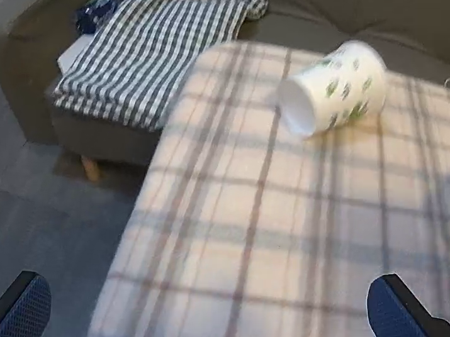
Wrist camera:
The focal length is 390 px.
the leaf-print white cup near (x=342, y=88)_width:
6 cm
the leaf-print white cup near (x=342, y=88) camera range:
30 cm
